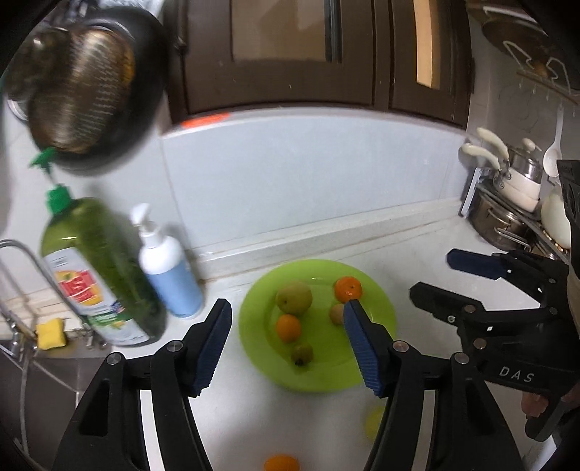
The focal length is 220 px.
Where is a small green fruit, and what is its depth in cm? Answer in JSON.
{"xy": [294, 298], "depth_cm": 28.9}
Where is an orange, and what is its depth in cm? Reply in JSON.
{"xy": [289, 329], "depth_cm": 26.9}
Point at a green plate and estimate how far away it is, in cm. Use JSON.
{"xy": [333, 370], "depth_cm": 24.1}
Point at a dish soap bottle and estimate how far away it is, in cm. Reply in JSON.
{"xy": [162, 255], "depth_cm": 23.6}
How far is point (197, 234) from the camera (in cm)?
33.4
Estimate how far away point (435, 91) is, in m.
0.35
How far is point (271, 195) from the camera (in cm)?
33.7
